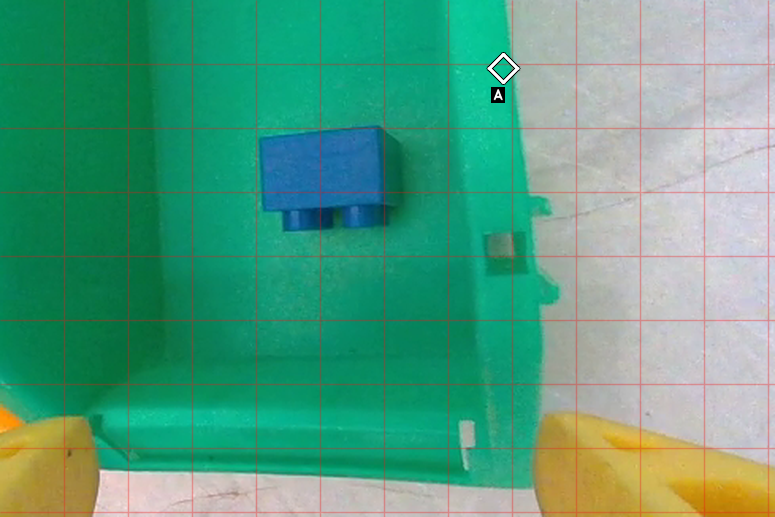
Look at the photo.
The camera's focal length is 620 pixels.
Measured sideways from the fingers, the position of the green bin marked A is 1.2 inches to the right.
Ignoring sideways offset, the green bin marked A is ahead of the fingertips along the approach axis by 1.3 inches.
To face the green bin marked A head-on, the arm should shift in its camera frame up.
